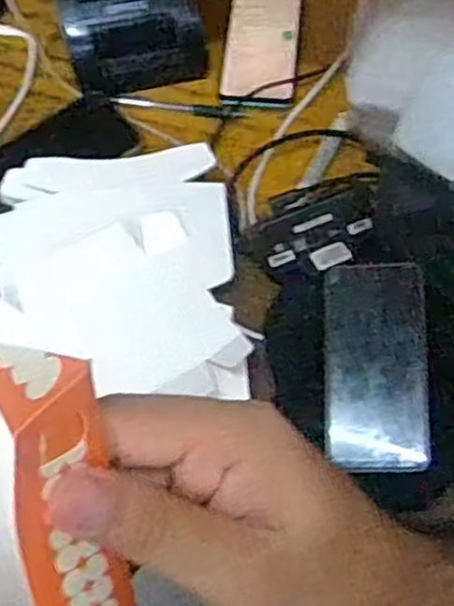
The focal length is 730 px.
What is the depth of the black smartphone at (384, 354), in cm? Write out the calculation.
Edge pixels: (376, 264), (378, 472)
Real span across the line of sight: about 16.1 cm
Span in pixels = sqrt((378 - 376)^2 + (472 - 264)^2) = 208 px
Depth = focal length * real span / span in pixels = 730 * 16.1 / 208 = 56.5 cm
